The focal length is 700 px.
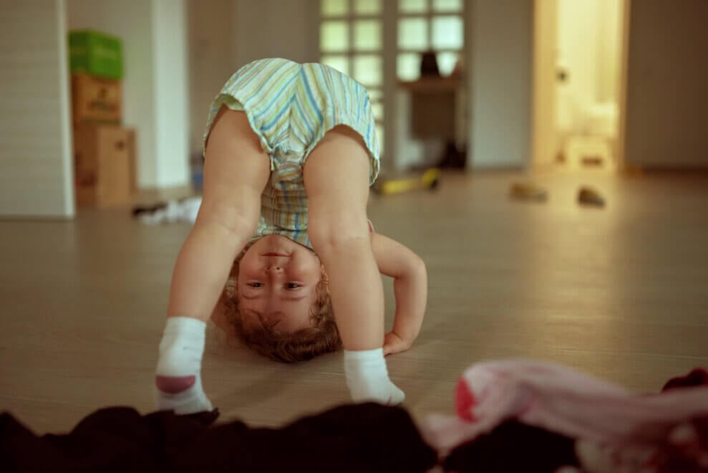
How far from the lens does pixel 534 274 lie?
5.62ft

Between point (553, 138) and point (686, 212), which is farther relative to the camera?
point (553, 138)

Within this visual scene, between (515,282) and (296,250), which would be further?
(515,282)

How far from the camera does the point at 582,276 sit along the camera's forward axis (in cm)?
168

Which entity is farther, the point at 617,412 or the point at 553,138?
the point at 553,138

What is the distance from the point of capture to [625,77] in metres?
6.12

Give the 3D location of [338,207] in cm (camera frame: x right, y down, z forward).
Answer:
(-2, -4, 85)

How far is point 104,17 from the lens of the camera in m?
4.07

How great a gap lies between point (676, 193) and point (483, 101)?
275 cm

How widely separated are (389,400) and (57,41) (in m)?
2.37

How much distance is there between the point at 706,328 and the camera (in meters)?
1.21

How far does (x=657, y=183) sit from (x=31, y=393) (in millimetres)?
4563

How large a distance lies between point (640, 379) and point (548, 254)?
1.09 meters

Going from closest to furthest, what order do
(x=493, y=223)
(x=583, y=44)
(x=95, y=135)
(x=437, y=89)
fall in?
(x=493, y=223) < (x=95, y=135) < (x=437, y=89) < (x=583, y=44)

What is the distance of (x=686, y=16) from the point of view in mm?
5910

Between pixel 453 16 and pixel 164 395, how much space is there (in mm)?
6507

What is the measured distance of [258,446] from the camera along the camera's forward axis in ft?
2.12

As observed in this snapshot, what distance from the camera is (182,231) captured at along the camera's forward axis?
2.50m

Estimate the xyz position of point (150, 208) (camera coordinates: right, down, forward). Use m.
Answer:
(-0.86, -0.12, 2.96)

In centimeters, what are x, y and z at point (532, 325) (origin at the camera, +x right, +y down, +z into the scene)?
(32, 16, 125)

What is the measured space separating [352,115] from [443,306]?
1.93 feet

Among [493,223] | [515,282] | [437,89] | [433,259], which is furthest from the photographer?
[437,89]

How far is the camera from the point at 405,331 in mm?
1098
